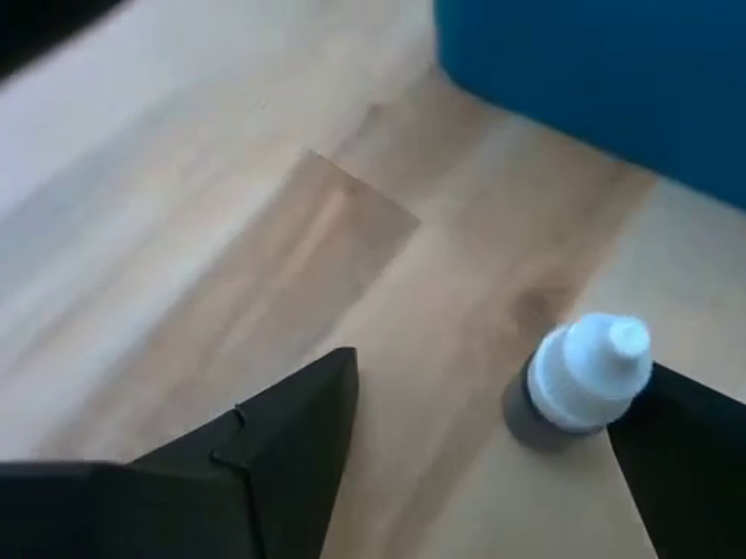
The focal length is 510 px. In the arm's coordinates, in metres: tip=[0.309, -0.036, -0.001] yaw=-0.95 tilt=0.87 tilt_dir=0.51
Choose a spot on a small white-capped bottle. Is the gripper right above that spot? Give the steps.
Small white-capped bottle: pixel (588, 373)
Going straight down, the gripper lands at: (473, 386)
Offset right in the image ≈ 0.013 m
Offset up in the image ≈ -0.007 m, ignoring height (the point only appears above the landing spot because of the viewpoint)
Image right, in the arm's axes = (cos(yaw), sin(yaw)) = (cos(-0.95), sin(-0.95)) = (0.582, -0.813)
Image up, in the arm's axes = (-sin(yaw), cos(yaw)) = (0.813, 0.582)
Move = offset right × image right + offset up × image up = 0.013 × (0.582, -0.813) + (-0.007) × (0.813, 0.582) = (0.002, -0.015) m
Target = tip + move = (0.309, -0.036) + (0.002, -0.015) = (0.311, -0.051) m
Distance to move = √(0.002² + (-0.015)²) = 0.015 m
Lined up (within 0.02 m)? 0.015 < 0.02, so yes
